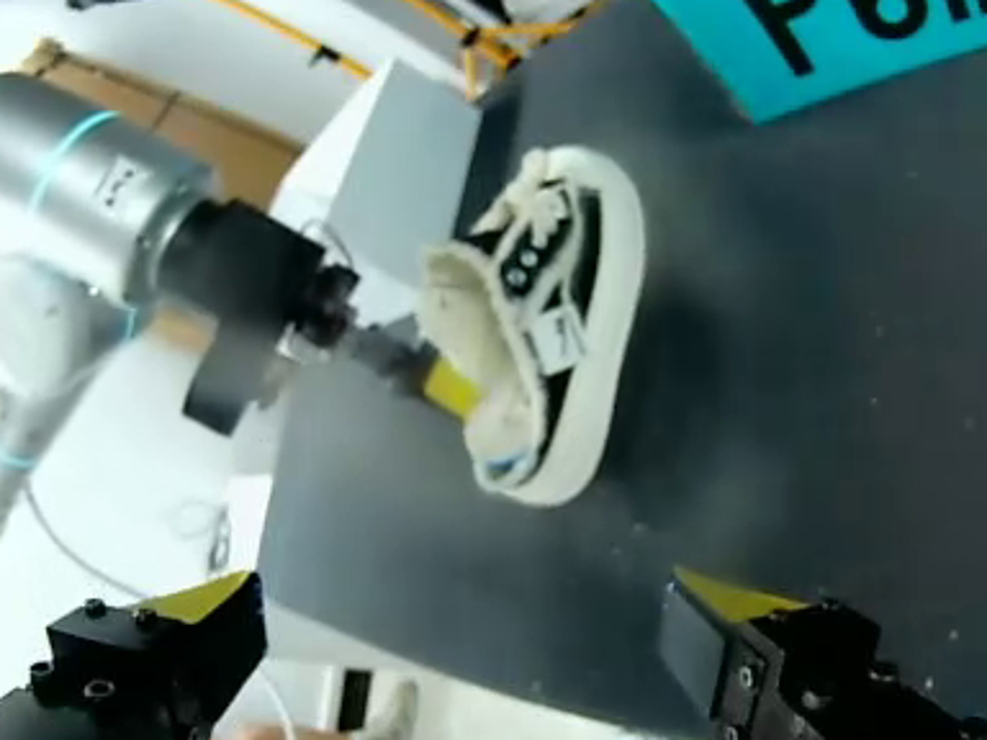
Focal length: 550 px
Give me the width of the sneaker at <530, 296>, please. 132 mm
